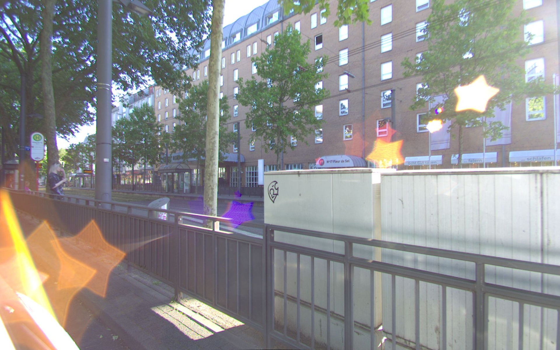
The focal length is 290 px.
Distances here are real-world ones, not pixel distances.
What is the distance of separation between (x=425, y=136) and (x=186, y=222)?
24.1 metres

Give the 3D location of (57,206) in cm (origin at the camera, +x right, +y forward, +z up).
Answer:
(-550, 734, -80)

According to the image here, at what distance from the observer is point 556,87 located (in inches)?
433

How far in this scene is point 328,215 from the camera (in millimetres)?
13961

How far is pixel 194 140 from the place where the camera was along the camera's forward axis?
1084 inches

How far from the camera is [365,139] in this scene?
99.7 feet

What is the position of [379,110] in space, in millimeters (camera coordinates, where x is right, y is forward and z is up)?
(10513, 29521, 6242)

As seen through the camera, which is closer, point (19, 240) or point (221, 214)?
point (19, 240)

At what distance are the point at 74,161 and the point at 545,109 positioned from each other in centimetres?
8165

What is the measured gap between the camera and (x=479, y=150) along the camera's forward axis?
23.6 meters

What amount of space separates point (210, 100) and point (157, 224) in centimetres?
656

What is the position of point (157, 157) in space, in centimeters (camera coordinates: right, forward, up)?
(-1551, 3808, 203)

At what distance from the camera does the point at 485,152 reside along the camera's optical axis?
23.3 meters

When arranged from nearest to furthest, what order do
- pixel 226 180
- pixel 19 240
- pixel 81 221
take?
pixel 81 221
pixel 19 240
pixel 226 180

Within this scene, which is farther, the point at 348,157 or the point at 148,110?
the point at 148,110

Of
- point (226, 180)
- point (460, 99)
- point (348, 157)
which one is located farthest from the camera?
point (226, 180)

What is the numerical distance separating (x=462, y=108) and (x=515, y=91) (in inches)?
72.8

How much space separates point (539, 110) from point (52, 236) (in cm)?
2928

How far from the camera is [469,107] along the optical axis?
509 inches

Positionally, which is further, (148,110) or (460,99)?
(148,110)

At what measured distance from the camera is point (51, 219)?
7.73m

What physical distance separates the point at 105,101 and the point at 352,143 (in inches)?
1118

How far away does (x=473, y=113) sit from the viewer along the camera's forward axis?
431 inches
